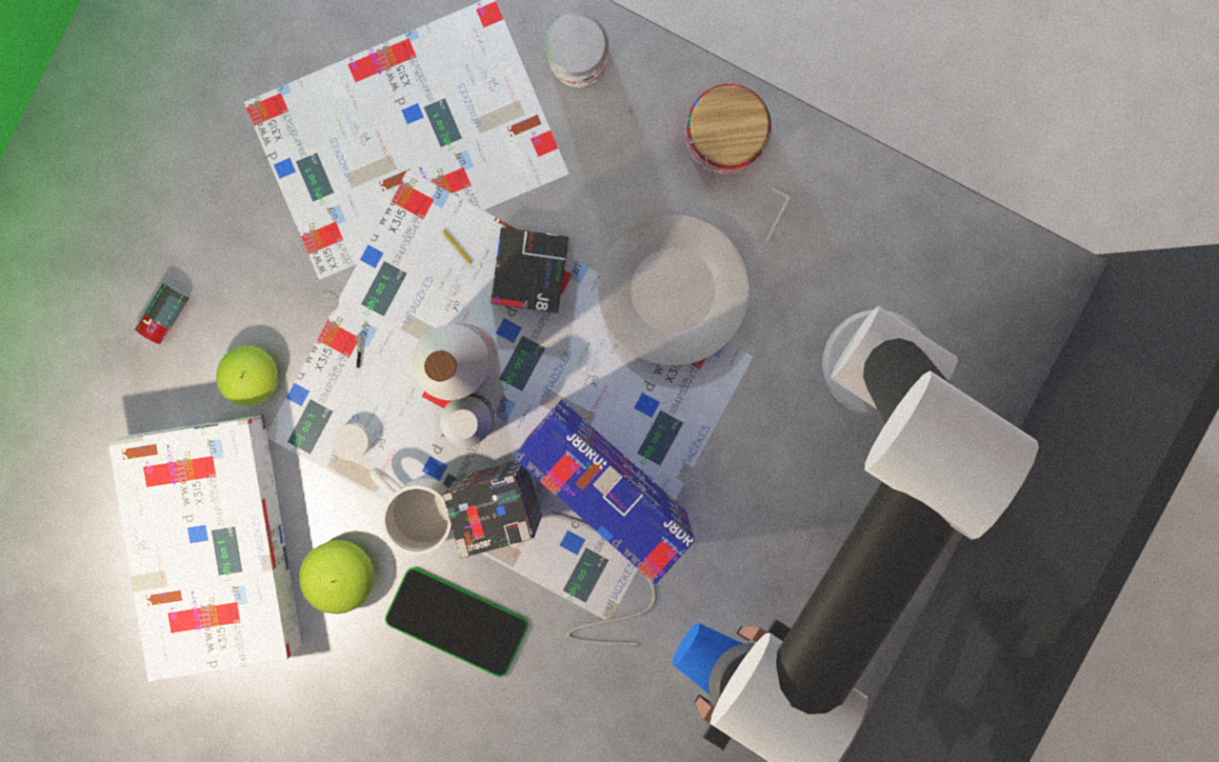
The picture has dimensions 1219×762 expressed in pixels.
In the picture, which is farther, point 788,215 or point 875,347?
point 788,215

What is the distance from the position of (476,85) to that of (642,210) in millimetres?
226

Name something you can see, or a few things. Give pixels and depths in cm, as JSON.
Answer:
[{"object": "jar", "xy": [728, 129], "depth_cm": 216.3}, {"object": "bottle", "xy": [454, 360], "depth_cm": 199.8}]

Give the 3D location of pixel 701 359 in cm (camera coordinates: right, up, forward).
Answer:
(10.0, 2.3, 227.8)

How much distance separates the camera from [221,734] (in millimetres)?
2313

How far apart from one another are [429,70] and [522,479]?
47.1 cm

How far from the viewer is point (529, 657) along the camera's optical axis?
2.307 metres

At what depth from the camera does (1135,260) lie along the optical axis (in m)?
2.161

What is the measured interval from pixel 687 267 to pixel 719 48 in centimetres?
71.9

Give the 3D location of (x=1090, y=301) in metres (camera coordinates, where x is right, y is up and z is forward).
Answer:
(0.522, 0.086, 2.269)

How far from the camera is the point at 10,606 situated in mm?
2309

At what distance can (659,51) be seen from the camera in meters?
2.279

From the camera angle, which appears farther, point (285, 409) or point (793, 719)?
point (285, 409)

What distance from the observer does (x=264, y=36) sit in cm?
228.2

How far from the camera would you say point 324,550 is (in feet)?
7.366

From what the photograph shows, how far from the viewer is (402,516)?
2298 millimetres

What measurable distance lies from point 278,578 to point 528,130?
21.84 inches
